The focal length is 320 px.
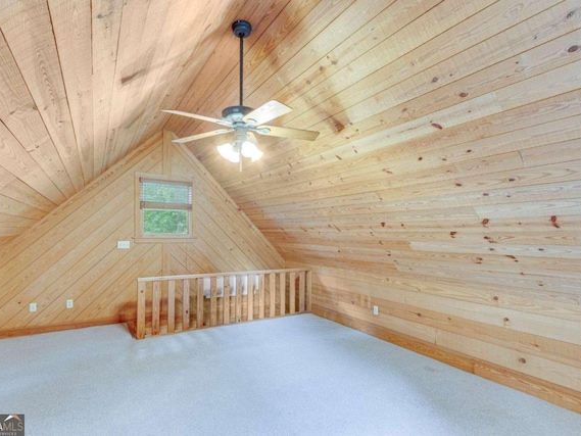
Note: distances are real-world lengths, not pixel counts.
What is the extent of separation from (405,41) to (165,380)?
3.23 m

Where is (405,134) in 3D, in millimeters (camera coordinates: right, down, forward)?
(832, -605, 2327)

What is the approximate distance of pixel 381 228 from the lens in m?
3.43

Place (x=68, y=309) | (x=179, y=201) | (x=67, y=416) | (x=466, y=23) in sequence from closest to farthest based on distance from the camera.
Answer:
(x=466, y=23) < (x=67, y=416) < (x=68, y=309) < (x=179, y=201)

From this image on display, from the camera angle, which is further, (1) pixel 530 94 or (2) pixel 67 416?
(2) pixel 67 416

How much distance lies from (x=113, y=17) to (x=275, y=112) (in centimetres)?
101

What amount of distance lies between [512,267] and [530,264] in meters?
0.15

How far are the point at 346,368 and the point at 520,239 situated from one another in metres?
1.93

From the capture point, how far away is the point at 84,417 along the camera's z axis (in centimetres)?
232

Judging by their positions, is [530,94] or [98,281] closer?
[530,94]

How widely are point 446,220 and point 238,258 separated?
366 centimetres

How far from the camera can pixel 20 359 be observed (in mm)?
3314

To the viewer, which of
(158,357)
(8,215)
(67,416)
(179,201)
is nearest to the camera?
(67,416)

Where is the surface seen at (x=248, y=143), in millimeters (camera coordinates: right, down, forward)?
(-312, -553, 2371)

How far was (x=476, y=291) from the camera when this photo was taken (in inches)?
126

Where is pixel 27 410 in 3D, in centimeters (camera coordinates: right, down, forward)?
(-198, 145, 238)

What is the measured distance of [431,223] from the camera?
9.52 ft

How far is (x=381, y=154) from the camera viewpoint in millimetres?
2621

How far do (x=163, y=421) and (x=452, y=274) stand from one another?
289cm

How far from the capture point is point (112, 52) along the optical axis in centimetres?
148

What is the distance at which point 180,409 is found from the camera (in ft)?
7.94

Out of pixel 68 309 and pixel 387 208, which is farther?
pixel 68 309

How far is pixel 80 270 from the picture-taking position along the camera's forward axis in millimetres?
4410
